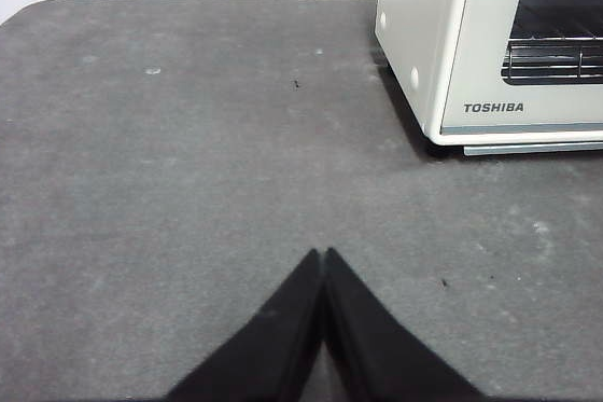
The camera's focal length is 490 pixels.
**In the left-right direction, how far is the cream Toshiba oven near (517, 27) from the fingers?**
11.7 centimetres to the right

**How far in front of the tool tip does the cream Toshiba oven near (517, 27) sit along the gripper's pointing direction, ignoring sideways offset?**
19.9 centimetres

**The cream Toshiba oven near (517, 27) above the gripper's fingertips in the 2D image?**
yes

